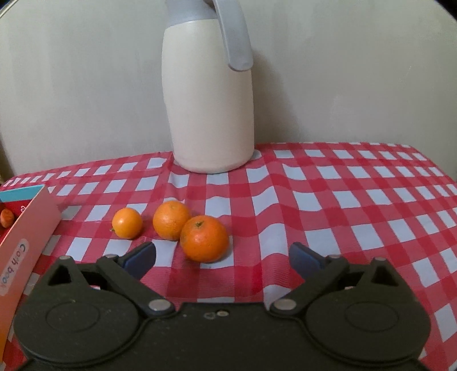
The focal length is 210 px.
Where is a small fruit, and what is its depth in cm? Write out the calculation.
Location: (203, 240)
Edges: (180, 239), (228, 239)
Size in the image = 228 - 180 = 48 px
Real size ~ 4.0 cm
Distance = focal length * real size / size in the image = 210 * 4.0 / 48 = 17.5 cm
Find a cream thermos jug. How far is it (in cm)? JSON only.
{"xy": [207, 52], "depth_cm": 20.4}
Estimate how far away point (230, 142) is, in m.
0.277
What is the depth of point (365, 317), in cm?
4.3
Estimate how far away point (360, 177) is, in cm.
26.5
